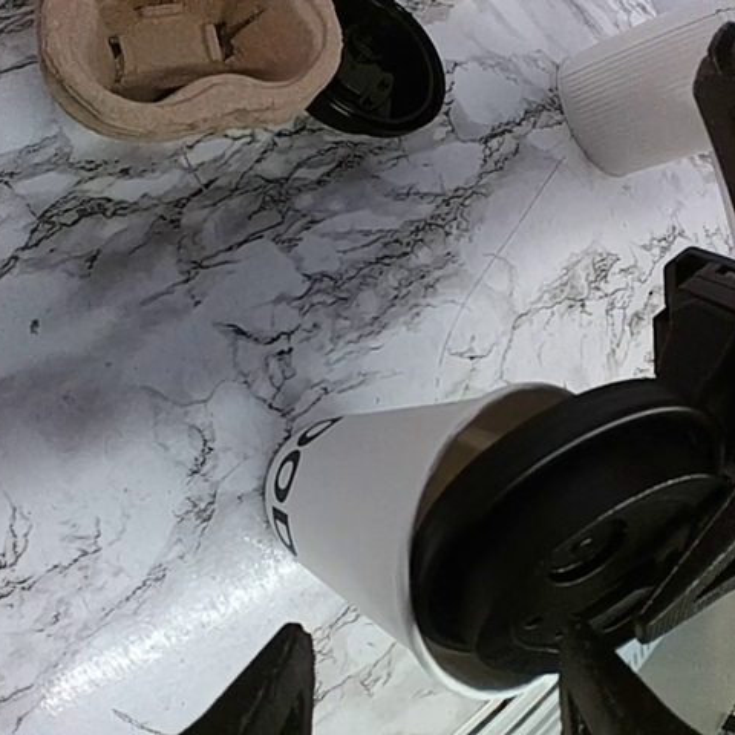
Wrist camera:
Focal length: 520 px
If the arms must not cross, with one working from the image's left and the other from its right, which object goes to the left arm, the brown pulp cup carrier or the ribbed white cylinder @ [627, 88]?
The brown pulp cup carrier
Tap the round black lid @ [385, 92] on its left side, camera view. Does the round black lid end up closer or farther, relative to the brown pulp cup carrier?
Farther
Drawing a vertical line through the round black lid, how many of the ribbed white cylinder @ [627, 88] and the round black lid lie strictly to its right in the picture: none or one?
One
